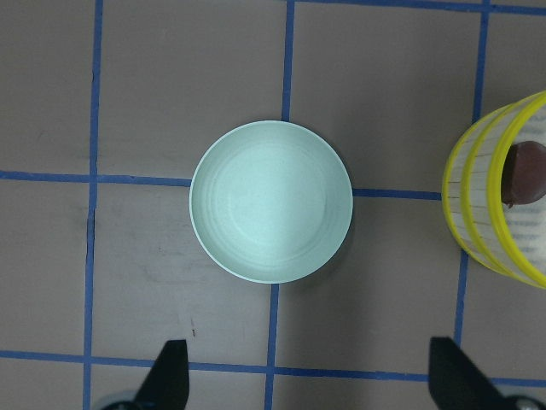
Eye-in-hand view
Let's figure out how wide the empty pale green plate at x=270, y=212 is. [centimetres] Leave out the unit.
20.0
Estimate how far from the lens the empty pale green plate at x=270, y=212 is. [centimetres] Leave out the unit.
50.8
